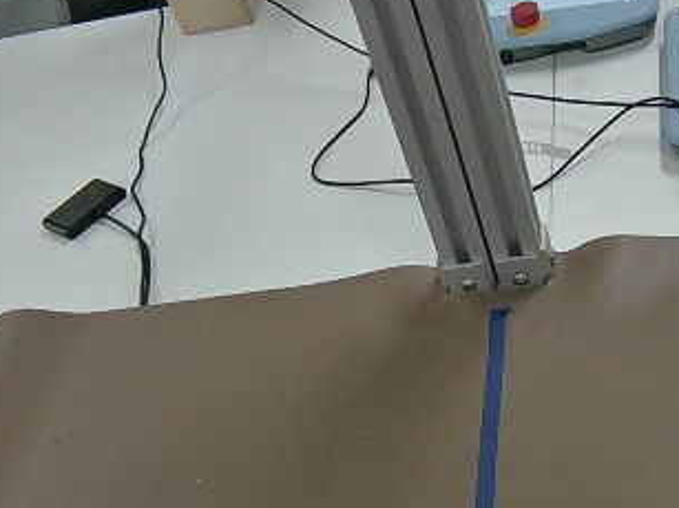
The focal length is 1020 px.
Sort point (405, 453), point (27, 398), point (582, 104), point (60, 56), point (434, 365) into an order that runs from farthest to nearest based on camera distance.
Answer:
point (60, 56) → point (582, 104) → point (27, 398) → point (434, 365) → point (405, 453)

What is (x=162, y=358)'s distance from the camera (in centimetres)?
68.4

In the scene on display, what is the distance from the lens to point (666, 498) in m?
0.482

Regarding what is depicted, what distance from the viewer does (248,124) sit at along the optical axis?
1.096 meters

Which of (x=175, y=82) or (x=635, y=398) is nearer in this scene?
(x=635, y=398)

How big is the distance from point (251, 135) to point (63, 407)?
0.463 meters

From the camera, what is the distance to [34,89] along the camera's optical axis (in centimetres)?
131.1

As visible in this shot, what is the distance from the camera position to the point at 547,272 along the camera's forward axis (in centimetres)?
61.0

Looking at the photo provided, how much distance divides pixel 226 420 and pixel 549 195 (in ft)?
1.204

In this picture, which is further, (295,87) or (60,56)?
(60,56)

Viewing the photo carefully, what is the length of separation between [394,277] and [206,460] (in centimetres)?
16.6

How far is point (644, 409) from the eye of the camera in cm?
52.5

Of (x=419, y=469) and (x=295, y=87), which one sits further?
(x=295, y=87)

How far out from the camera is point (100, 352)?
0.709 metres

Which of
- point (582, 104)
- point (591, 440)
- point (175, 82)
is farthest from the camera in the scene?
point (175, 82)

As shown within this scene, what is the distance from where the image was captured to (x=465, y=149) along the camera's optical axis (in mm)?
559

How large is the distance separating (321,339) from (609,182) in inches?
12.81

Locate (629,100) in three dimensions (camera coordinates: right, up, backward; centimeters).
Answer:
(26.4, 14.2, -91.6)

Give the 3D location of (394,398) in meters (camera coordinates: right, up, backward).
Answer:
(0.032, -0.084, -0.590)

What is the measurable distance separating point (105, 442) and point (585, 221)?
40.5cm

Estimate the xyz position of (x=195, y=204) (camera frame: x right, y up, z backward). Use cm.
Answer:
(-13.6, 4.7, -101.7)

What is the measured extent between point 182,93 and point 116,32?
0.763 feet

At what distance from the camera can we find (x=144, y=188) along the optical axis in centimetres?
106.5
